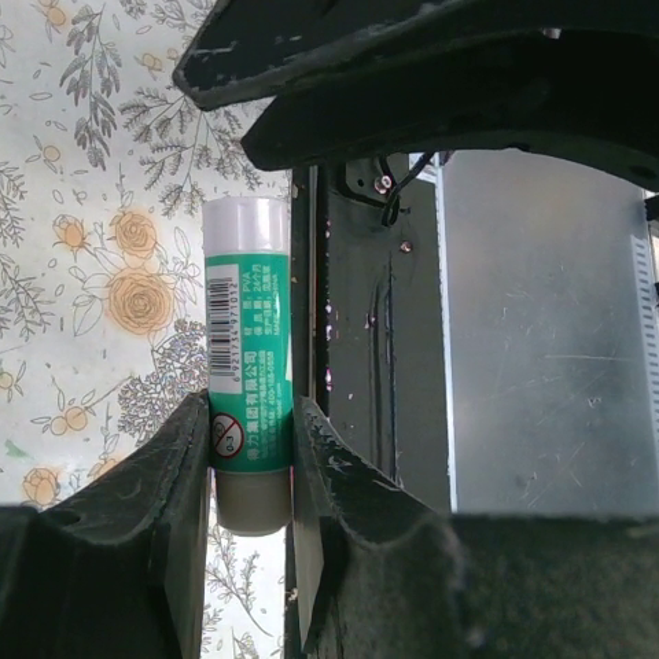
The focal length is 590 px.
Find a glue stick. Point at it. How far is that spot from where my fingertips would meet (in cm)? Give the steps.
Where the fingertips would meet: at (252, 410), depth ~ 14.9 cm
Glue stick: at (243, 220), depth ~ 12.7 cm
Forward = object depth - fingertip depth = 12.7 - 14.9 = -2.2 cm
Right of the fingertips ~ -0.2 cm
Down from the fingertips ~ -4.3 cm
Straight-line distance = sqrt(forward**2 + right**2 + down**2) = sqrt((-2.2)**2 + (-0.2)**2 + (-4.3)**2) = 4.8 cm
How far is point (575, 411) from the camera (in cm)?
57.7
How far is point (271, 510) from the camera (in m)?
0.13
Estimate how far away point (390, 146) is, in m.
0.17
